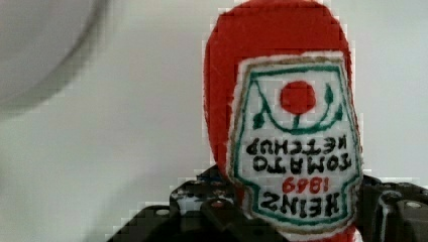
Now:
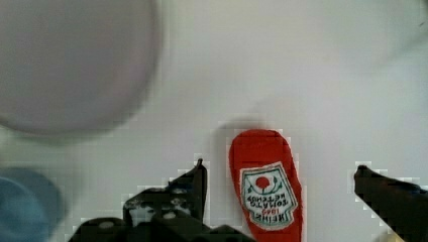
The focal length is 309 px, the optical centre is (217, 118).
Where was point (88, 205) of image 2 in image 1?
out of view
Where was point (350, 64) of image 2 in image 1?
out of view
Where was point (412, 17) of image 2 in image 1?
out of view
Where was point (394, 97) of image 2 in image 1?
out of view
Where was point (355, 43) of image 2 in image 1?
out of view
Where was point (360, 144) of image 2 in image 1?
out of view
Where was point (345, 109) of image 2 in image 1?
out of view
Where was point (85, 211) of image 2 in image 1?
out of view
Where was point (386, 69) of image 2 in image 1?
out of view
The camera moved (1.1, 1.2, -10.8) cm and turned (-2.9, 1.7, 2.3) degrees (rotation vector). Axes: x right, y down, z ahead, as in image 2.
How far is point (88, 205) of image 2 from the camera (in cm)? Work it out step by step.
Same point in image 1: out of view, so can't triangulate
Depth by eye ≈ 33.1 cm
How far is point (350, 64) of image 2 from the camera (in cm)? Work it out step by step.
Same point in image 1: out of view, so can't triangulate
Depth by eye ≈ 32.6 cm
